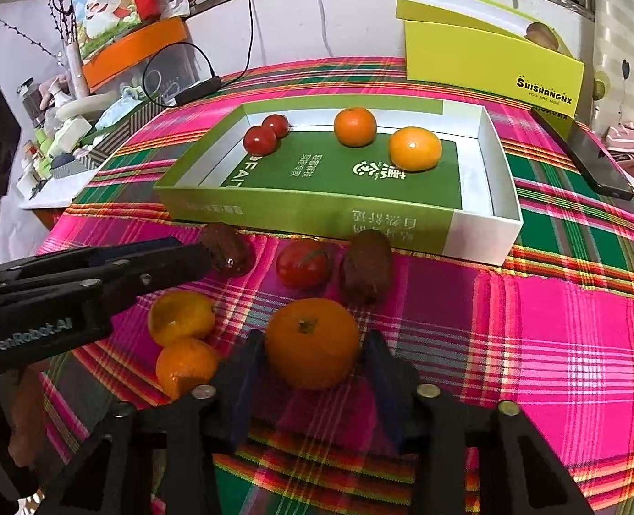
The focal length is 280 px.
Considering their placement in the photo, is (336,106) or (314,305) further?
(336,106)

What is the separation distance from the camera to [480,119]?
7.75 inches

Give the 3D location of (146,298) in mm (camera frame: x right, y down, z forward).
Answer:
(-119, 28, 171)

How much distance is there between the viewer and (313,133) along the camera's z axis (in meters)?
0.255

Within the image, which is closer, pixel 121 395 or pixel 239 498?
pixel 239 498

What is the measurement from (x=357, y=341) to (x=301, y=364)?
0.079 feet

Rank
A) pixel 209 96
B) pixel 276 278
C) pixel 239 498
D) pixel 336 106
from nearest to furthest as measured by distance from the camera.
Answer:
1. pixel 239 498
2. pixel 276 278
3. pixel 336 106
4. pixel 209 96

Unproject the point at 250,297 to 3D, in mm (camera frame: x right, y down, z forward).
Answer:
(-38, 23, 156)

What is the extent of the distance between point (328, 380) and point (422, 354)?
48mm

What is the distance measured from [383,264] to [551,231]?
13.3 cm

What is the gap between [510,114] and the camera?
9.85 inches

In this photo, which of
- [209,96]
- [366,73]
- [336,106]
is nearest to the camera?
[336,106]

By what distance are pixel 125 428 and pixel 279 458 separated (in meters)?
0.074

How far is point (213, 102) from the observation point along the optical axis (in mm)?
413

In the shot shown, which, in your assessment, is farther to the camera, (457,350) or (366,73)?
(366,73)

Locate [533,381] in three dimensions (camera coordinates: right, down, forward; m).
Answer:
(0.106, 0.059, 0.097)

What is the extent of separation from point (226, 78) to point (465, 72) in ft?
1.654

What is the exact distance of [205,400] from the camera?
6.9 cm

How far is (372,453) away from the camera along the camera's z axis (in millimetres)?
97

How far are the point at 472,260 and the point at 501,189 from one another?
2.11 inches

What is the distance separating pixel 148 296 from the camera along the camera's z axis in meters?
0.171

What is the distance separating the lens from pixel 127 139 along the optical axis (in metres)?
0.441

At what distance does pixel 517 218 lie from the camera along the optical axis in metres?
0.116
